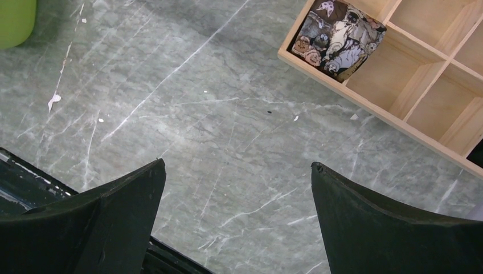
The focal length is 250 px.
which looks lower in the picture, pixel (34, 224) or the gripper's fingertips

Pixel (34, 224)

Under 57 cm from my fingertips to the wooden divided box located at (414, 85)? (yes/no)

Yes

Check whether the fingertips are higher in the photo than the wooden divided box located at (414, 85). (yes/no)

No

